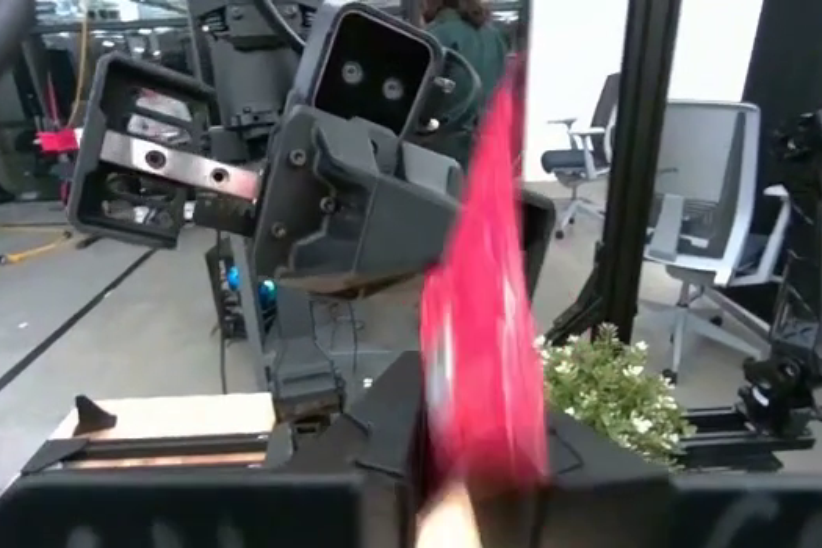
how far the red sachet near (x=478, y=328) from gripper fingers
4.3 cm away.
